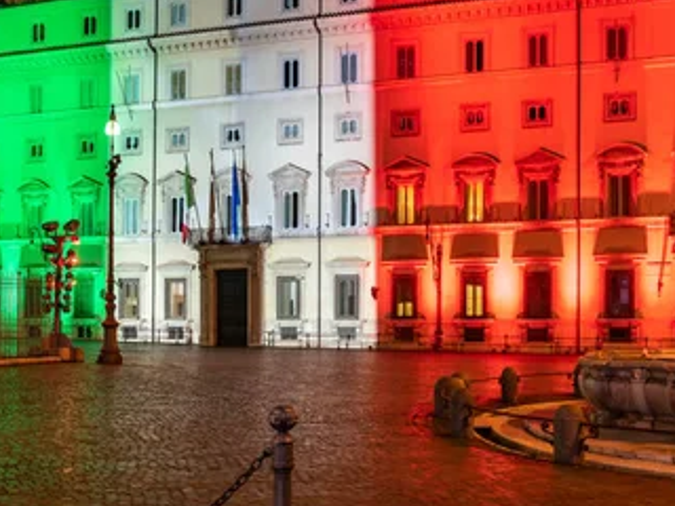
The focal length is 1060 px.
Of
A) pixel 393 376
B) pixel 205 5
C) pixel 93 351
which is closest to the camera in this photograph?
pixel 393 376

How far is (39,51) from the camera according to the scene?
45766 millimetres

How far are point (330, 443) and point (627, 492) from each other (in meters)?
3.70

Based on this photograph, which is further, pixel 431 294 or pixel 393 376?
pixel 431 294

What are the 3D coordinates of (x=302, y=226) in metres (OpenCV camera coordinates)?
(-1.39, -1.05, 42.32)

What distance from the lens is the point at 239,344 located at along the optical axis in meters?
42.9

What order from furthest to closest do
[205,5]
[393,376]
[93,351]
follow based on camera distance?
[205,5] → [93,351] → [393,376]

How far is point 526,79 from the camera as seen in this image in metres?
39.5

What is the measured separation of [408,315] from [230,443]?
29.1 meters

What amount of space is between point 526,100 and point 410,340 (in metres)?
9.87

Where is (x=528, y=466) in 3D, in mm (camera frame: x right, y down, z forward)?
(1782, 2002, 10263)

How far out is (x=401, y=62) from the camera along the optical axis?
41040 mm

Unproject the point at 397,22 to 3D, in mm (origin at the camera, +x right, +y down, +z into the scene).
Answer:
(2321, -8914, 40880)

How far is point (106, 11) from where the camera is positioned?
45075 millimetres

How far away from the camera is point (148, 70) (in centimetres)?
4463

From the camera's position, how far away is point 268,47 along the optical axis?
42.8 meters

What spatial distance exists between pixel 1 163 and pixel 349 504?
138 ft

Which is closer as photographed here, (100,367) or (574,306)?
(100,367)

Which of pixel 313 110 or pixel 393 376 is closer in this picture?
pixel 393 376

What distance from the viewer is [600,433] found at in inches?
474

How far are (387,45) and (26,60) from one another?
53.9 ft

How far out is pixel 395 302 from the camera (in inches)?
1606

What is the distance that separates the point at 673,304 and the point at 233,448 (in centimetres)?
2860
